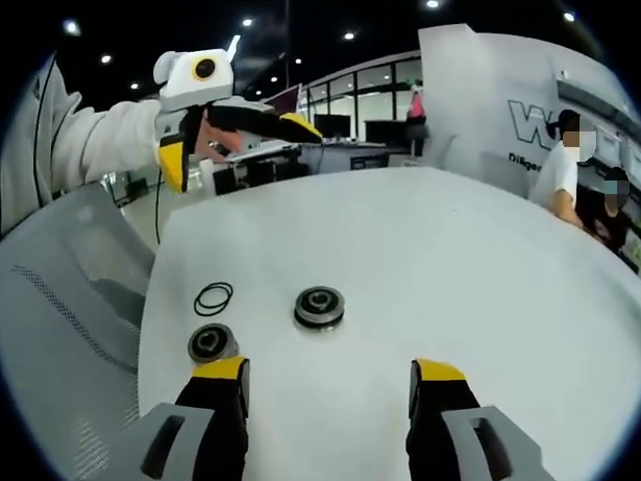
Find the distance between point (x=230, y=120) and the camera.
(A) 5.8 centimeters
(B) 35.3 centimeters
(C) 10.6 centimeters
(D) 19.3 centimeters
D
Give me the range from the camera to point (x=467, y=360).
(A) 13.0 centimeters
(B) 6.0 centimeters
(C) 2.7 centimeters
A
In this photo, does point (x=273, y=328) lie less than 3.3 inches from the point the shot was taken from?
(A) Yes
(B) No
B
